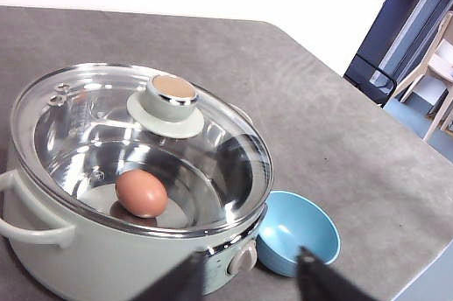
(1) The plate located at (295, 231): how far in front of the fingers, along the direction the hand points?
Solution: 14.0 inches from the fingertips.
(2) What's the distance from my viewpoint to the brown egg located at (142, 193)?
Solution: The depth is 15.3 inches.
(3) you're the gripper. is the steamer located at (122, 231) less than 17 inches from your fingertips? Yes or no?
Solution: Yes.
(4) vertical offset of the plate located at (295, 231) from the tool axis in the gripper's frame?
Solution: It's 7.0 inches down in the gripper's frame.
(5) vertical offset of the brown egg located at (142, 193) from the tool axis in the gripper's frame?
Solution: Move the gripper 3.0 inches down.
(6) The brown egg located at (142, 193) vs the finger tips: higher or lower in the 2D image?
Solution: The brown egg located at (142, 193) is higher in the 2D image.
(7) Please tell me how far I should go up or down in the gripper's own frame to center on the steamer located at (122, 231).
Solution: Move the gripper 2.5 inches down.
